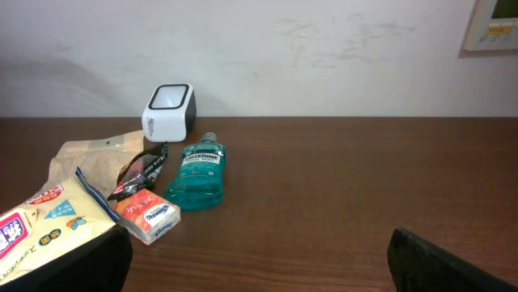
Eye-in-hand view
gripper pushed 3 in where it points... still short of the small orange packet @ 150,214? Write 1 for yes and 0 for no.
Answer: 1
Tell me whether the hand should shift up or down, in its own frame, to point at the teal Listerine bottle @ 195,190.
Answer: You'd move down.
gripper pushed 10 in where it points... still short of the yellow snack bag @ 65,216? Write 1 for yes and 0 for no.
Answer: 0
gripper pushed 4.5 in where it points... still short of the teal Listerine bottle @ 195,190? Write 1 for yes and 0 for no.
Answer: 1
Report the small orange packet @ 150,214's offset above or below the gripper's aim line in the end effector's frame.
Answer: It's 136 mm down in the gripper's frame.
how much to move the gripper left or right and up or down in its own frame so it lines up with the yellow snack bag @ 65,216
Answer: The gripper should go 212 mm to the left and 120 mm down.
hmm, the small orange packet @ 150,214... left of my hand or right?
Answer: left
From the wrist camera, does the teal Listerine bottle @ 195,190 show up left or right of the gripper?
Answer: Pretty sure it's left.
